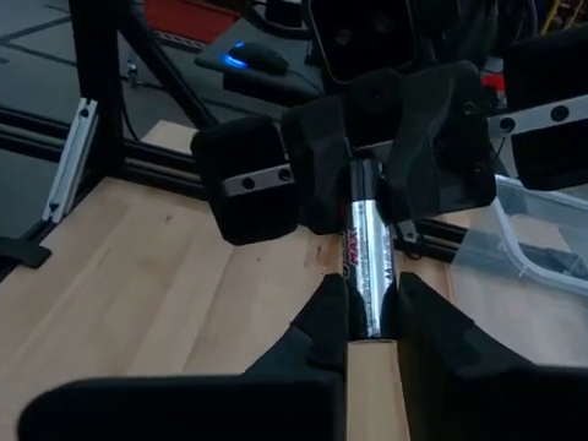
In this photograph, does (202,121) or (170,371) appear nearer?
(170,371)

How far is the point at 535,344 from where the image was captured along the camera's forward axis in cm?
47.2

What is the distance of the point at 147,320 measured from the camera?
0.41 meters

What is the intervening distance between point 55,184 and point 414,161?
48.7 centimetres

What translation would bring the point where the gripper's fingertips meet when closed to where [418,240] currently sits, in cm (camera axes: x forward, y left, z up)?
(46.1, -16.2, -1.0)

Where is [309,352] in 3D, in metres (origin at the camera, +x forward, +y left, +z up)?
(0.064, -0.003, -0.021)

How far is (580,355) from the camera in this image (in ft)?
1.51

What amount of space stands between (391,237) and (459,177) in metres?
0.07

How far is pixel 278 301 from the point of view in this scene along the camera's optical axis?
45.8 cm

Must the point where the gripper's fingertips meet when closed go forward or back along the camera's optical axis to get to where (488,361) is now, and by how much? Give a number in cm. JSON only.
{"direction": "back", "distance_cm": 5.0}

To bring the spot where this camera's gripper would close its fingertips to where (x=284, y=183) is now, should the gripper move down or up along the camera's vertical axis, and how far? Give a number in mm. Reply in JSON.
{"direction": "up", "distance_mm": 37}

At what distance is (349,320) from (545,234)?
0.56 metres

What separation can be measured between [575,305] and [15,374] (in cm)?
52.1

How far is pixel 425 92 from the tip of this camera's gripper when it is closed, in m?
0.08

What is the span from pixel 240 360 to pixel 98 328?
13.7 cm

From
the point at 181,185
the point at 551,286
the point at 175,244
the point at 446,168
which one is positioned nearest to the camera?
the point at 446,168

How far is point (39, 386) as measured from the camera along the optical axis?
13.44 inches

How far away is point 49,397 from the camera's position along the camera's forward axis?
0.124 feet

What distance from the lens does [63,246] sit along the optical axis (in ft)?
1.50

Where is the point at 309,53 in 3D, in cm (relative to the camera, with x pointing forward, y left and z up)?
(95.8, -3.8, 40.1)

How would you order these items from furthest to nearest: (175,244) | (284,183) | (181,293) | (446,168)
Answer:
(175,244) → (181,293) → (284,183) → (446,168)

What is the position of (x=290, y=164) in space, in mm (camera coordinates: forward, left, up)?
(178, 1, 25)

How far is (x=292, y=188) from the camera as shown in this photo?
203 mm

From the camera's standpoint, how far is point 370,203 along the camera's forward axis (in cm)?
10.6

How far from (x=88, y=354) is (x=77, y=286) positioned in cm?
8.4

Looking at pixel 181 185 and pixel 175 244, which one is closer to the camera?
pixel 175 244

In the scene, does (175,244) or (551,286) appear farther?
(175,244)
